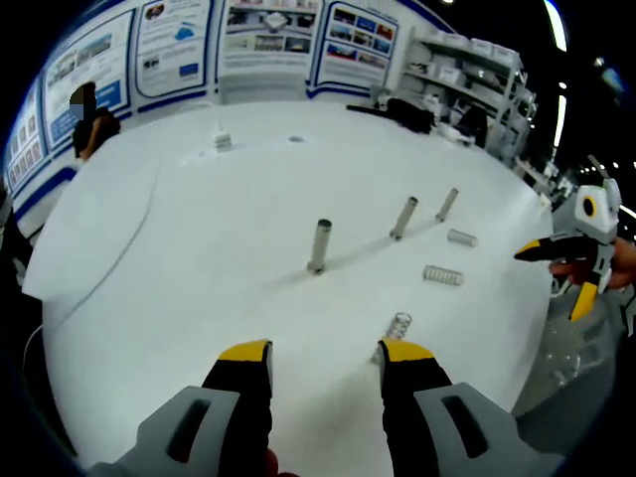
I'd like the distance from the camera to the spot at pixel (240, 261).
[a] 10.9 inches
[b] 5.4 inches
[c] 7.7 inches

[c] 7.7 inches

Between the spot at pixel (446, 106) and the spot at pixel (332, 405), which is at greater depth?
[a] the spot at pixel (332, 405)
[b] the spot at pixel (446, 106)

[b] the spot at pixel (446, 106)

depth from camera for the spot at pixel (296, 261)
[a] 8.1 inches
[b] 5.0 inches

[a] 8.1 inches

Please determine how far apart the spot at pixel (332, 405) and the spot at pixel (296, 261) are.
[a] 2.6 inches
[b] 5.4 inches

[b] 5.4 inches

